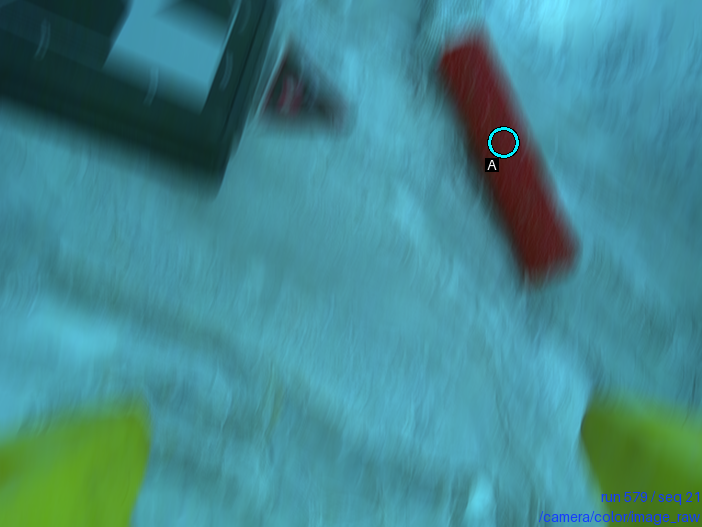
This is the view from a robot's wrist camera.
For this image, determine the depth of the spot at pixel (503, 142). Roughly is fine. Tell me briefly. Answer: Maybe 30 cm.
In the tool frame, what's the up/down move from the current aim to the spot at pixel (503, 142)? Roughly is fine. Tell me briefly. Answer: Estimate: 2 cm up.
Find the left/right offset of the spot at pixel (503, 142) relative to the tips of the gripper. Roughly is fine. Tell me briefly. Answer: Close to 10 cm right.
